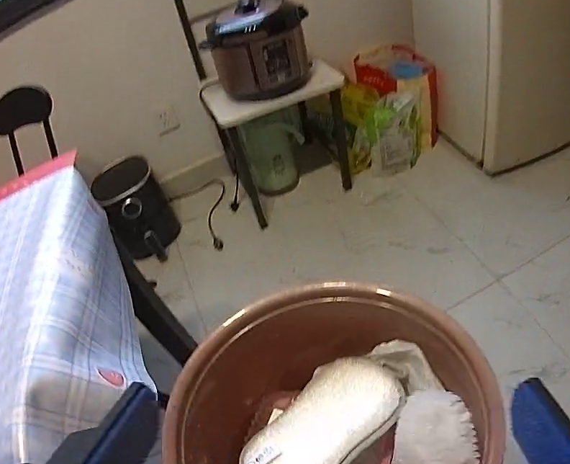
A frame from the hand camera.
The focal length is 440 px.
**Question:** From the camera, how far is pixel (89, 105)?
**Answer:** Roughly 1.39 metres.

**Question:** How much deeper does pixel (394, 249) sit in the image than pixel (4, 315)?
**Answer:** Estimated 0.89 metres.

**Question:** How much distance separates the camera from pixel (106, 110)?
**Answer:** Pixel (106, 110) sits about 1.43 metres away.

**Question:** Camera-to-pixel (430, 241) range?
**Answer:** The camera is 1.29 metres from pixel (430, 241).

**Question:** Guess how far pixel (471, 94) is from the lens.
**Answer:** Approximately 1.31 metres.

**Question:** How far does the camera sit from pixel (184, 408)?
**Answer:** It's about 0.33 metres away.

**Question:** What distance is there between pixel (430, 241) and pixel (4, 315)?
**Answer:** They're about 1.16 metres apart.

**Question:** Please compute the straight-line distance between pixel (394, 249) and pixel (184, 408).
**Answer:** About 1.06 metres.

